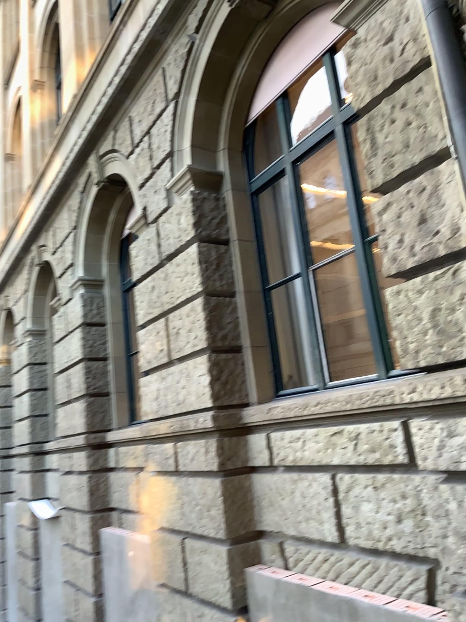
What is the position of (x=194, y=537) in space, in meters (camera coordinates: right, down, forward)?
(-0.32, 1.99, 4.42)

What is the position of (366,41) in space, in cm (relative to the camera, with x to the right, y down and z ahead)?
(77, -151, 296)

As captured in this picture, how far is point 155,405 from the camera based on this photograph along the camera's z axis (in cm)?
495

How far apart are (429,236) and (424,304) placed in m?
0.33

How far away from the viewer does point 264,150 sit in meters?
5.00

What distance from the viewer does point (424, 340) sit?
2.52 meters

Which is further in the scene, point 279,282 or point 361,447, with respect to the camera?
point 279,282

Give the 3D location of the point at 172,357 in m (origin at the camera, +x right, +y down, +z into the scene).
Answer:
(-0.55, 0.49, 4.77)

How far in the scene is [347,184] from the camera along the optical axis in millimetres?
3838

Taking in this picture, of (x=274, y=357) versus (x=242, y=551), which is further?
(x=274, y=357)

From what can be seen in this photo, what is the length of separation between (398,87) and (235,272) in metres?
2.32

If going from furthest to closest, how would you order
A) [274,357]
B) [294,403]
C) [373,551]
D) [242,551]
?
[274,357], [242,551], [294,403], [373,551]

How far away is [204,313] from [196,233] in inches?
29.7

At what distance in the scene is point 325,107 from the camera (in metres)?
4.15

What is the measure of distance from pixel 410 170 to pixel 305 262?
1.68 metres

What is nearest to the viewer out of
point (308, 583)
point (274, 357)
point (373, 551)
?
point (373, 551)

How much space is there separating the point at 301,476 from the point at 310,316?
1249mm

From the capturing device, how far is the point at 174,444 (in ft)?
15.3

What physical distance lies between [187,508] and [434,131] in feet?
11.7

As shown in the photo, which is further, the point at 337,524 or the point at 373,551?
the point at 337,524

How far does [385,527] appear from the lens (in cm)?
305

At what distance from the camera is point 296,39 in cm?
471

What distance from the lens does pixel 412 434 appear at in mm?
2766
